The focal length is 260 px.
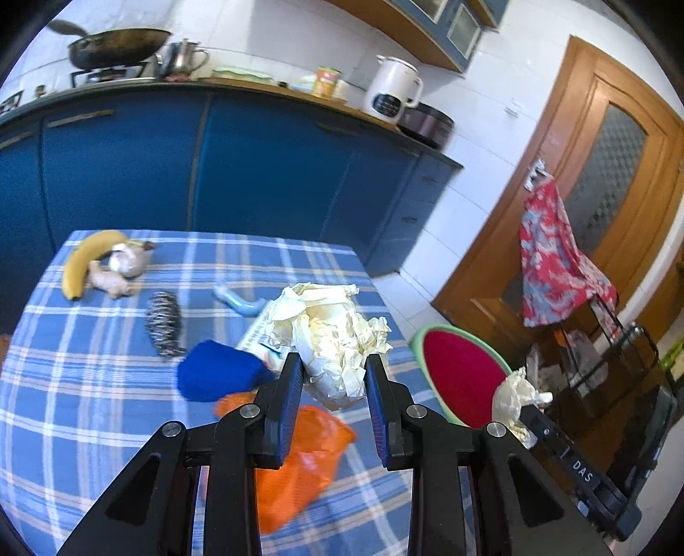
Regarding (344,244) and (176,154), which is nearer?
(176,154)

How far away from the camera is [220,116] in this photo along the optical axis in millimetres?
440

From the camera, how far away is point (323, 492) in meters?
0.185

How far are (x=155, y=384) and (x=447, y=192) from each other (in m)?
1.491

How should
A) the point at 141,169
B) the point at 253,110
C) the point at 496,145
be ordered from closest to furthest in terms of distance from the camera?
the point at 141,169
the point at 253,110
the point at 496,145

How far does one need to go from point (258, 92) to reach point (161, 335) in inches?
20.84

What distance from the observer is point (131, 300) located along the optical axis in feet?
0.831

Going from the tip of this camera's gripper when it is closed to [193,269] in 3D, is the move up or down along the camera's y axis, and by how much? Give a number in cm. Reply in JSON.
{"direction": "up", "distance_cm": 6.7}

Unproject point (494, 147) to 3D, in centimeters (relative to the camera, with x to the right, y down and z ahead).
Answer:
(81.2, -73.9, 101.8)

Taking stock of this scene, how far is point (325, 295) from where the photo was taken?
0.434 feet

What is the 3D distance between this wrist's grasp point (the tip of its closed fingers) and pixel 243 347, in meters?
0.156

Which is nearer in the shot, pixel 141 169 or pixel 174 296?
pixel 174 296

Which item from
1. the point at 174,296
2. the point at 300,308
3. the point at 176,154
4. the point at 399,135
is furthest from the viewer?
the point at 399,135

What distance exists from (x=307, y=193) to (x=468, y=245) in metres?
0.961

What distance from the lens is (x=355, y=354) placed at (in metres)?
0.113

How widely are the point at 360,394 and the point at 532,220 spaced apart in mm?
1234

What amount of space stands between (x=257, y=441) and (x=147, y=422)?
0.194 m

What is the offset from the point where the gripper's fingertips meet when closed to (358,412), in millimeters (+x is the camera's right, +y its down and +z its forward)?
(25, 94, 132)

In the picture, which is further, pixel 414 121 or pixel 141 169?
pixel 414 121

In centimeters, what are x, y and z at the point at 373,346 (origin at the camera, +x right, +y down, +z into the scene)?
(1.7, 2.5, 11.9)

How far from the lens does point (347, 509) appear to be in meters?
0.177

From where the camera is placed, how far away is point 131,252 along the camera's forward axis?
0.869 feet

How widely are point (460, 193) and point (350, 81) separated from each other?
0.826 metres

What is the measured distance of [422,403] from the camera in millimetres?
296

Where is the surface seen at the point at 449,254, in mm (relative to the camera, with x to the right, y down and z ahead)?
(642, -212, 1379)

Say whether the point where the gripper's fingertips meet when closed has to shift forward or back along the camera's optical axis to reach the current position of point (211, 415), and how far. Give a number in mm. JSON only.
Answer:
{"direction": "forward", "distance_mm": 74}

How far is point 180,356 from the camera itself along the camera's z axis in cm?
23.6
